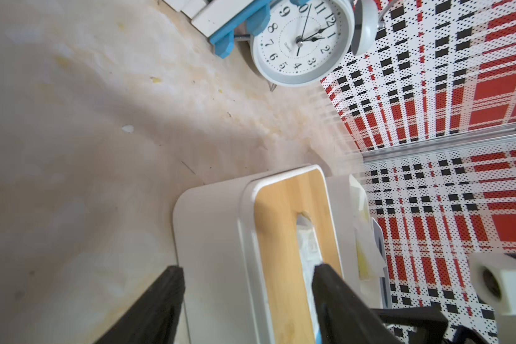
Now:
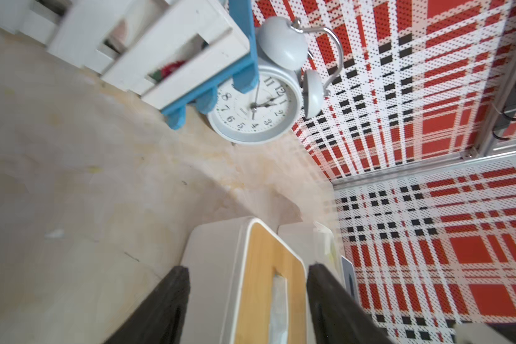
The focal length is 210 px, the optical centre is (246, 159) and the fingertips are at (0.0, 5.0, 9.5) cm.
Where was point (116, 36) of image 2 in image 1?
out of view
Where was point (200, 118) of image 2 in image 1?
[242, 57]
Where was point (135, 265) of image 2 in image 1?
[192, 176]
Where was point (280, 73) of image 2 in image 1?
out of view
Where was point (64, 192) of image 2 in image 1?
[132, 93]
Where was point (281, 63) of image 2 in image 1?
out of view
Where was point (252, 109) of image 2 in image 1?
[298, 43]
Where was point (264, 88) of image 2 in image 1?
[314, 16]
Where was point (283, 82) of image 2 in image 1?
[337, 6]
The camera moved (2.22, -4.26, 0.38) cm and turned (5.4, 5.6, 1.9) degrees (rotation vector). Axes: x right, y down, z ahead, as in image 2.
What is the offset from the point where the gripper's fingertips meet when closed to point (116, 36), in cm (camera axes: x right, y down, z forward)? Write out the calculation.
In image 1: out of view, so can't triangulate
Depth by eye: about 13.0 cm
Right of the camera: about -8.1 cm
Down from the camera: about -7.1 cm
From the fingertips = (right, down, depth) - fingertips = (-8.1, -7.1, 13.0) - (0.0, 5.0, 9.5) = (-8.1, -12.1, 3.5) cm
Would the fingertips close on that exact spot? no
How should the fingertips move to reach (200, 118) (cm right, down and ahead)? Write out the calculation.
In image 1: (242, 57)
Lens distortion: small, but non-square pixels can throw off triangulation
Depth by eye: about 24.9 cm
Right of the camera: about -5.5 cm
Down from the camera: about -4.5 cm
From the fingertips = (right, down, depth) - fingertips = (-5.5, -4.5, 24.9) - (0.0, 5.0, 9.5) = (-5.5, -9.5, 15.4) cm
Would the fingertips close on that exact spot? no
